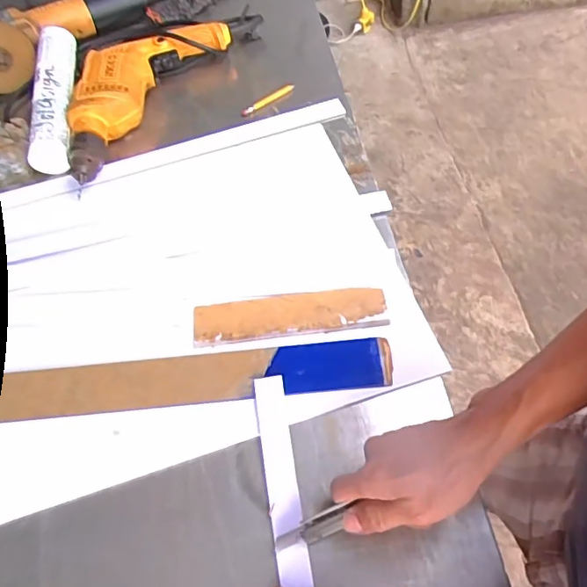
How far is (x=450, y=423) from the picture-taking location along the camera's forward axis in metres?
0.395

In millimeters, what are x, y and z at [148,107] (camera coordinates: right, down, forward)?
(-202, -258, 726)

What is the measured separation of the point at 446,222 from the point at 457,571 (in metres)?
1.249

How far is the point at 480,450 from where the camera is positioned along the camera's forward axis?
373mm

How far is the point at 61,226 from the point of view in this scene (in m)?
0.613

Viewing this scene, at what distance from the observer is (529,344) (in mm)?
1336

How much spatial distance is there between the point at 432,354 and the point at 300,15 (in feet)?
1.942

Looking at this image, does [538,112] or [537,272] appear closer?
[537,272]

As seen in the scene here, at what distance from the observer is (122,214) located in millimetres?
619

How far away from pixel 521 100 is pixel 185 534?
1.836 metres

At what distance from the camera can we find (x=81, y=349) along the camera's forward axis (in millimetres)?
528

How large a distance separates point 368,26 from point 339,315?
179.4 centimetres

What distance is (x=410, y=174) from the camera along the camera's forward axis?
64.49 inches

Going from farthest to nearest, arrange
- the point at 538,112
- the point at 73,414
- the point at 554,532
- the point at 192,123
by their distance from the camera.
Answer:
the point at 538,112 → the point at 192,123 → the point at 73,414 → the point at 554,532

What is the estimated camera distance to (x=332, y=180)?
2.137ft

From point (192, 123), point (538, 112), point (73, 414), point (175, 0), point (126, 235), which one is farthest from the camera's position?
point (538, 112)

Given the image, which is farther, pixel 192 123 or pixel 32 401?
pixel 192 123

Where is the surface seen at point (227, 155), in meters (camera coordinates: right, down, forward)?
(-0.085, -0.176, 0.668)

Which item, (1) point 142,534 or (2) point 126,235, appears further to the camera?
(2) point 126,235

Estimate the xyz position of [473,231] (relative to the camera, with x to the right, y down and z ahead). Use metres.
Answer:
(0.527, -0.182, 1.532)

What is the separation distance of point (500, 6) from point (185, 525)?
221.9 centimetres

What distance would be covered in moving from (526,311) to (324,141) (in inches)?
37.53

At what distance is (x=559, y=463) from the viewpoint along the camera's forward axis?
18.86 inches
